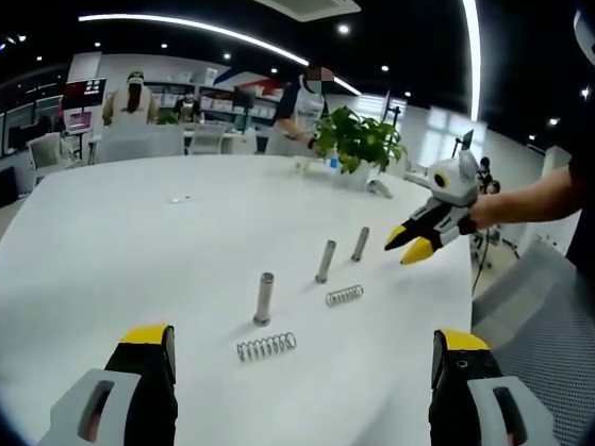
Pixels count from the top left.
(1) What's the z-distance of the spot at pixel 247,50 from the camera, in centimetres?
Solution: 385.6
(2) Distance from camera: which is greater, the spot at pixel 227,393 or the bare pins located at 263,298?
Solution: bare pins located at 263,298
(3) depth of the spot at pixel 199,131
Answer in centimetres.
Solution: 252.4
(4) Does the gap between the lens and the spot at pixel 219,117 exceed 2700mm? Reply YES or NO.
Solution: YES.
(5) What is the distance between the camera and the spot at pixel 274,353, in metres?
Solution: 0.176
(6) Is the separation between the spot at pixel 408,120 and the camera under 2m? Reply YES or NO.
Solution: NO.
